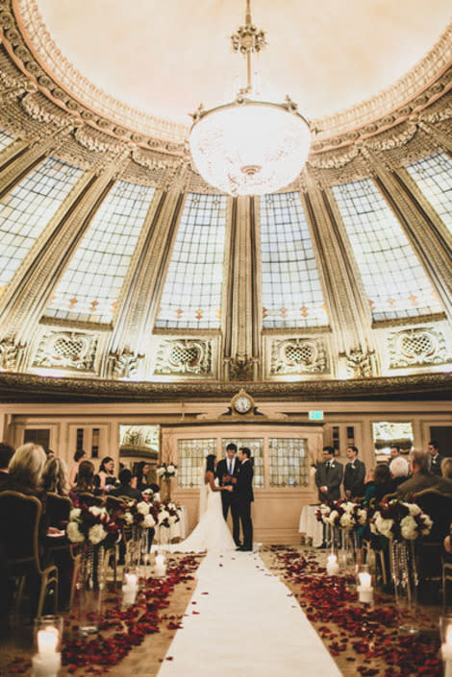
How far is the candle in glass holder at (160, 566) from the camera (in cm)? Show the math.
Edges: (160, 553), (160, 576)
Actual size ≈ 30.7 cm
Size in the image = 576 - 553 = 23 px
Focal length ≈ 550 px
Depth = focal length × actual size / size in the image = 550 × 30.7 / 23 = 734.1 cm
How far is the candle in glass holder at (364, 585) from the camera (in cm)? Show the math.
Edges: (365, 570), (365, 604)
Actual size ≈ 33.1 cm
Size in the image = 604 - 570 = 34 px
Depth = focal length × actual size / size in the image = 550 × 33.1 / 34 = 535.4 cm
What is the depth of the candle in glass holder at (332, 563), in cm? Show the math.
Edges: (330, 553), (333, 575)
Actual size ≈ 30.5 cm
Size in the image = √((333 - 330)² + (575 - 553)²) = 22 px
Depth = focal length × actual size / size in the image = 550 × 30.5 / 22 = 762.5 cm
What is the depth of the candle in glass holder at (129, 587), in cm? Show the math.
Edges: (131, 572), (129, 606)
Actual size ≈ 33.4 cm
Size in the image = √((131 - 129)² + (606 - 572)²) = 34 px
Depth = focal length × actual size / size in the image = 550 × 33.4 / 34 = 540.3 cm
